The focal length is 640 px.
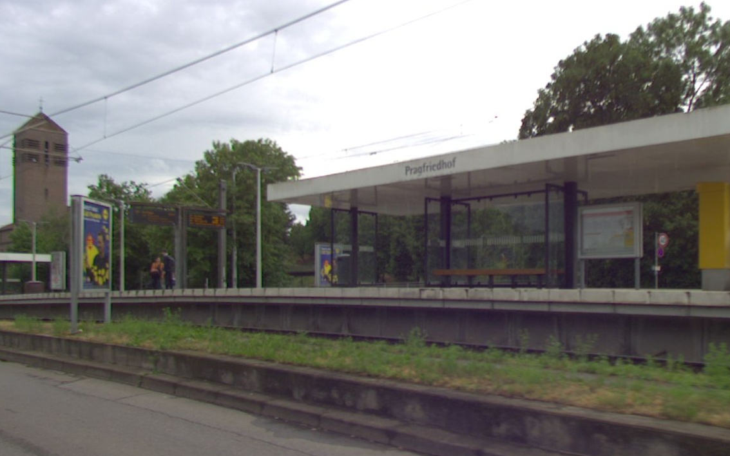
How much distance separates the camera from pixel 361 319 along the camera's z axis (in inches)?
591

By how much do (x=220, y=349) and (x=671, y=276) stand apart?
26925 millimetres

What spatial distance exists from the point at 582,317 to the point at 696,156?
135 inches

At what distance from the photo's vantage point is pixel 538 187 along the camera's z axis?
14447 mm

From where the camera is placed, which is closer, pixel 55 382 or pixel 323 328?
pixel 55 382

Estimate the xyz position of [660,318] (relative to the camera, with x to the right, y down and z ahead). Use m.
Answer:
(4.76, 1.40, 9.80)

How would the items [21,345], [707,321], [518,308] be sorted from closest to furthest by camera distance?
[707,321] < [518,308] < [21,345]

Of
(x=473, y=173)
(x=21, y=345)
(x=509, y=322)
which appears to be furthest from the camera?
(x=21, y=345)

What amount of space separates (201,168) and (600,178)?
51619 millimetres

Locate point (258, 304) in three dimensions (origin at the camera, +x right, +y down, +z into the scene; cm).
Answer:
(-283, 203, 1783)

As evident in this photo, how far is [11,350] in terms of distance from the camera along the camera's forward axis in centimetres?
1434

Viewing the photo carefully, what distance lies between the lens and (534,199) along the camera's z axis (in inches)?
647

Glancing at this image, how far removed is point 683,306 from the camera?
29.5 feet

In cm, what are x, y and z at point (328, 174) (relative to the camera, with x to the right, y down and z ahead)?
(-83, -123, 1580)

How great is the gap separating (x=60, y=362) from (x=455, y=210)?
9.14 m

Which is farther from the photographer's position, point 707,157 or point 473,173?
point 473,173

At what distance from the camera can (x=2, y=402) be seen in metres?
8.58

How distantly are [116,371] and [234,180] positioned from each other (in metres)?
50.4

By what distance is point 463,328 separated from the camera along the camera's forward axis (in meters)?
12.8

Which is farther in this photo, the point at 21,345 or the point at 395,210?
the point at 395,210

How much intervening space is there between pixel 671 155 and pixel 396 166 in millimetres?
5667

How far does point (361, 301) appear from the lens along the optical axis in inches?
557

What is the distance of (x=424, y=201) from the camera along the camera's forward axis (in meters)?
17.2
